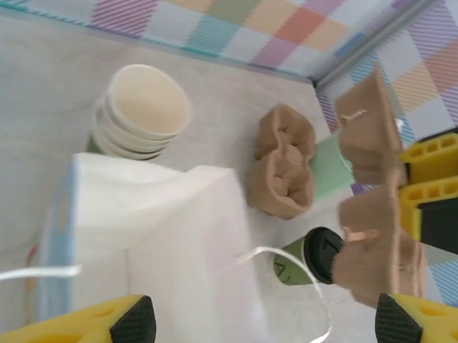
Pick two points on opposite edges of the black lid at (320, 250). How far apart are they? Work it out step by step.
Actual size ≈ 7.6 cm
Edge pixels: (314, 275), (326, 228)
Size in the image = √((326 - 314)² + (275 - 228)²) = 49 px
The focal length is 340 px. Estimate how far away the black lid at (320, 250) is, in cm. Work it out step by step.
Depth = focal length · actual size / size in the image = 340 · 7.6 / 49 = 52.7 cm
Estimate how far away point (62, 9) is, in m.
0.53
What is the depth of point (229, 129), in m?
0.66
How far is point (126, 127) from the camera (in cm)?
33.4
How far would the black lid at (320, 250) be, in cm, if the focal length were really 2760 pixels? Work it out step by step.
Depth = focal length · actual size / size in the image = 2760 · 7.6 / 49 = 428.1 cm
